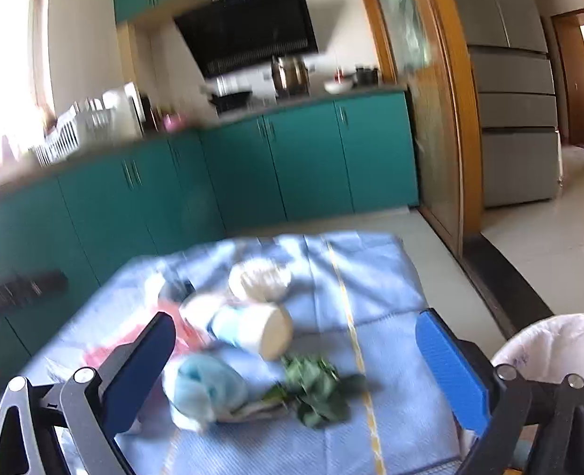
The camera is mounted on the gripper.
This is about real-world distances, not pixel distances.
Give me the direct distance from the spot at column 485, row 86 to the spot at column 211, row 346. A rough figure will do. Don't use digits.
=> sixty-nine inches
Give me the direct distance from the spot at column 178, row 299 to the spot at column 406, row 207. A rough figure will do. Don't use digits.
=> sixty-five inches
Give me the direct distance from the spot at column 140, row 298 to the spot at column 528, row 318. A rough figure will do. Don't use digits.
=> forty-three inches
